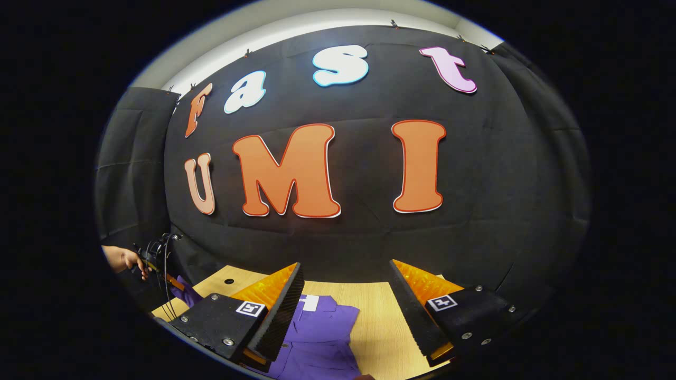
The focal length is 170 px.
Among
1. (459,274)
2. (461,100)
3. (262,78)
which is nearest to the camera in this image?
(461,100)

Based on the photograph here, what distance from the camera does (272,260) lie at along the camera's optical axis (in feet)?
2.064

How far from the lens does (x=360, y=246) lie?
542mm

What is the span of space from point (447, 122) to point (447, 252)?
0.512 metres

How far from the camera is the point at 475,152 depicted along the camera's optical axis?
0.388m

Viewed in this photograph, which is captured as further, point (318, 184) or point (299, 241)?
point (299, 241)

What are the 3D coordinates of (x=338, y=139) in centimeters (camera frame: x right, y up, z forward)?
(-0.1, 17.0, 43.6)

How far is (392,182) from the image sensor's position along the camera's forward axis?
454mm

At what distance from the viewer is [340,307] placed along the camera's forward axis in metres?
0.468

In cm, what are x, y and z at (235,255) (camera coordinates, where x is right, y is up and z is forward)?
(-49.9, -33.4, 66.0)

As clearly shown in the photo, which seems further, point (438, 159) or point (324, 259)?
point (324, 259)

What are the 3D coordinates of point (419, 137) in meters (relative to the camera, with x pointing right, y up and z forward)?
(0.218, 0.176, 0.402)

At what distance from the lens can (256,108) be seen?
1.521ft

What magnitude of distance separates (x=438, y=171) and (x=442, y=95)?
27.3 centimetres

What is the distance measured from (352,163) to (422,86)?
1.142 ft

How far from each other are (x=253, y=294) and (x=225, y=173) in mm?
605

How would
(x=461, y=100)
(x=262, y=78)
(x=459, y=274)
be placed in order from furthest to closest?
(x=459, y=274)
(x=262, y=78)
(x=461, y=100)

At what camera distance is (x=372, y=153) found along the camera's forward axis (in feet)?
1.430

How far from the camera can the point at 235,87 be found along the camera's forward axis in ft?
1.548

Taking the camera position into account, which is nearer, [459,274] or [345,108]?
[345,108]

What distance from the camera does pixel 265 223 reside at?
0.559 metres

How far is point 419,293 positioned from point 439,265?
2.083 ft

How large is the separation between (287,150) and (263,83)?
34.0cm
